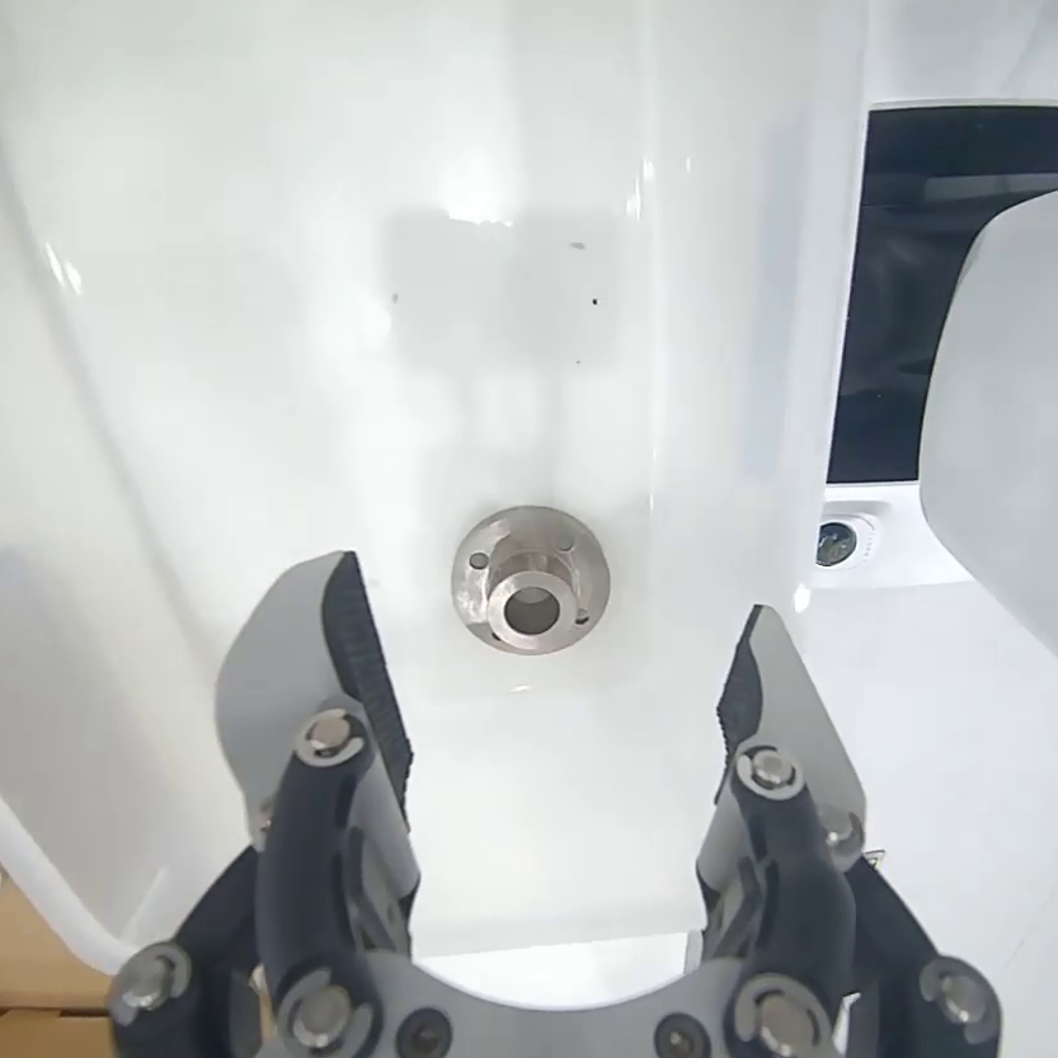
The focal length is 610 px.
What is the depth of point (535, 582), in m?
0.197
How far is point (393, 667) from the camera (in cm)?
23.9
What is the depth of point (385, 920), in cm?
7.7
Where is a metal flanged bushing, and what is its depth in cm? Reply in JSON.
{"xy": [529, 573], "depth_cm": 19.5}
